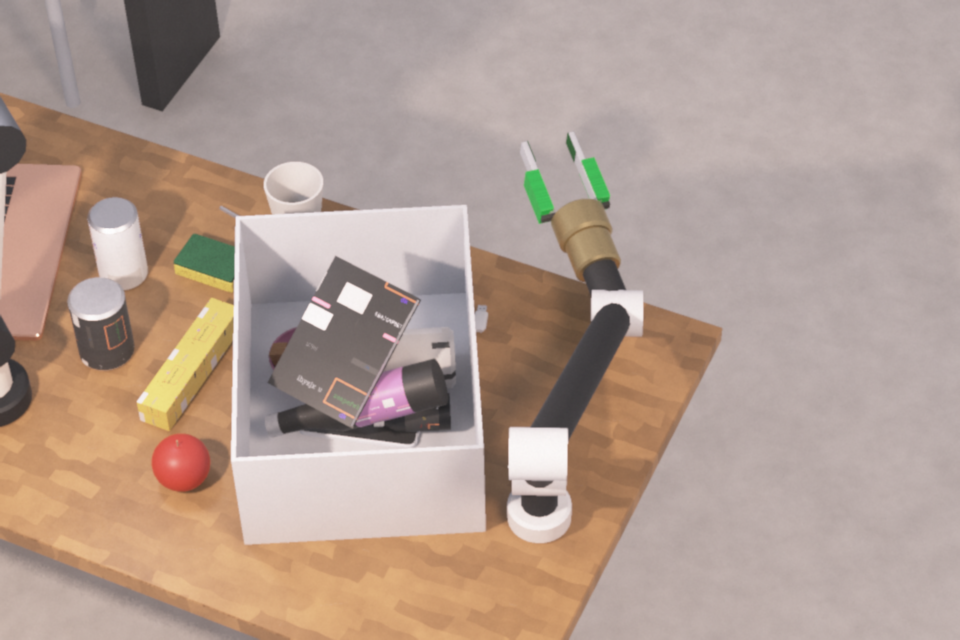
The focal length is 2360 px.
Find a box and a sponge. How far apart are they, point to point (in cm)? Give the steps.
Box: pixel (188, 366), depth ≈ 306.5 cm
Sponge: pixel (207, 262), depth ≈ 320.2 cm
Gap in the image plane ≈ 13.9 cm
Depth gap = 320.2 − 306.5 = 13.7 cm
Straight-line distance = √(gap in the image plane² + depth gap²) = √(13.9² + 13.7²) = 19.5 cm
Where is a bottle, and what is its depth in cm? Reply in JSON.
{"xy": [381, 404], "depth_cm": 293.9}
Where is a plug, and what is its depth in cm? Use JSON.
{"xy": [481, 318], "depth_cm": 315.2}
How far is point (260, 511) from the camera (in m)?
2.877
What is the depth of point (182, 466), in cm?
293.4
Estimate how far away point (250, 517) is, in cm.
288.5
